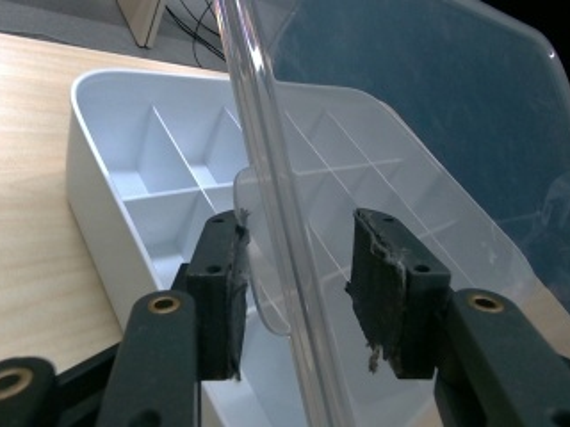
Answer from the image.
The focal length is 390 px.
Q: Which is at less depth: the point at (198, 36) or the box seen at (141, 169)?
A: The box seen at (141, 169)
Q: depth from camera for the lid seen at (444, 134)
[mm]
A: 225mm
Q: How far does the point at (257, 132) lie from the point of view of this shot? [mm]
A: 95mm
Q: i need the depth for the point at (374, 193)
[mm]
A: 184mm
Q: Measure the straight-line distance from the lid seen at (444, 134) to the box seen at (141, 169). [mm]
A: 207mm
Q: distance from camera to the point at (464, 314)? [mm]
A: 67mm
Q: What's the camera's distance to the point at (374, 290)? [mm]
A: 89mm
